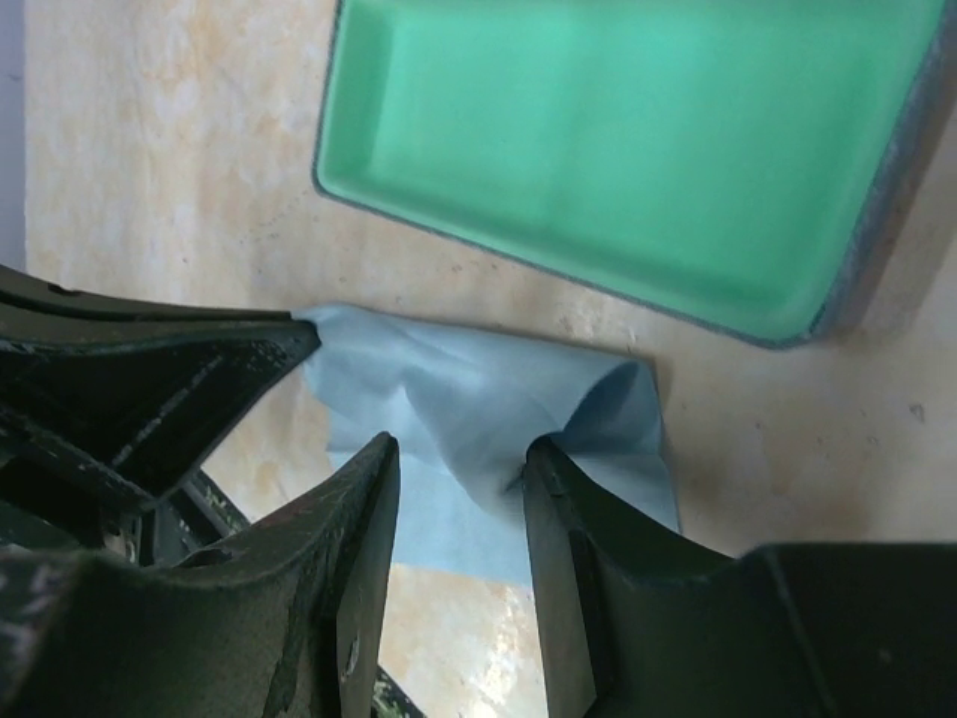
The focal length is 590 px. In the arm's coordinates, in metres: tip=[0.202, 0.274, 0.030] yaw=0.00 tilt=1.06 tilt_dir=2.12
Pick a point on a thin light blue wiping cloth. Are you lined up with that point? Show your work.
Thin light blue wiping cloth: at (464, 395)
Where the gripper would land if lowered vertically: (495, 437)
Gap right in the image: about -0.015 m
Gap up in the image: about 0.010 m
Image right, in the arm's axes = (cos(yaw), sin(yaw)) = (cos(0.00), sin(0.00)) = (1.000, 0.000)
Image up, in the arm's axes = (-sin(yaw), cos(yaw)) = (0.000, 1.000)
Move = gap right * image right + gap up * image up = -0.015 * (1.000, 0.000) + 0.010 * (0.000, 1.000) = (-0.015, 0.010) m
New position = tip + move = (0.202, 0.274) + (-0.015, 0.010) = (0.187, 0.284) m
Distance to move = sqrt((-0.015)^2 + 0.010^2) = 0.018 m
Lined up (within 0.02 m)? 0.018 < 0.02, so yes
